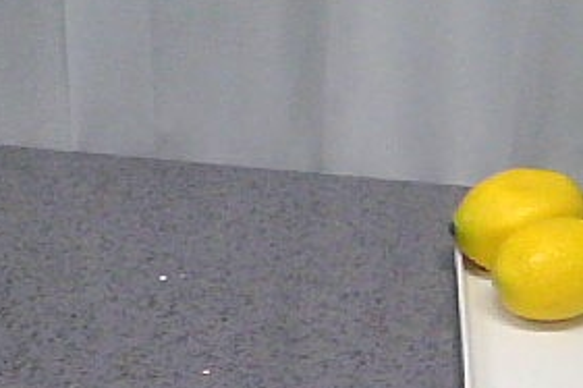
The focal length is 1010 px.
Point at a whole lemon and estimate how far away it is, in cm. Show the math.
Pixel: (511, 198)
Edges: (454, 240), (572, 179)
Apparent size = sqrt((572 - 454)**2 + (240 - 179)**2) = 133 px
Actual size ~ 7.9 cm
Distance = focal length * actual size / apparent size = 1010 * 7.9 / 133 = 60.0 cm
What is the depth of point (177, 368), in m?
0.521
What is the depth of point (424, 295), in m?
0.606
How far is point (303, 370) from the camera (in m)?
0.528
